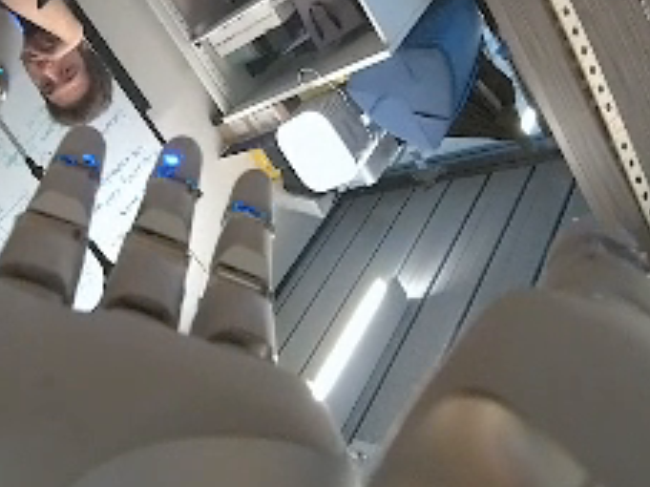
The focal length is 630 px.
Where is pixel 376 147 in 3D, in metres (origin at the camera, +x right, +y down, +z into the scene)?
(0.173, -0.326, 2.273)

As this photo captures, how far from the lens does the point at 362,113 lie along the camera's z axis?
208.0cm

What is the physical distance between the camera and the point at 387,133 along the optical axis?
228.5 cm

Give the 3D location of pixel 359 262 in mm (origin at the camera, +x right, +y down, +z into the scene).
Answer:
(124, 57, 2614)

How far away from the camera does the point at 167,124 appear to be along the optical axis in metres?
2.394

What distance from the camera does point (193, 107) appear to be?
7.947 ft

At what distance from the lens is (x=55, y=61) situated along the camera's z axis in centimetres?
149.2

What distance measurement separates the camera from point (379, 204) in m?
2.818

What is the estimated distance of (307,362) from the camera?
7.804 feet

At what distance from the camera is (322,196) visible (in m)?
2.584

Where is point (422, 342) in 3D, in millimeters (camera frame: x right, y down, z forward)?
(298, 281, 2132)

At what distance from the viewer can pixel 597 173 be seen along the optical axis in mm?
1496
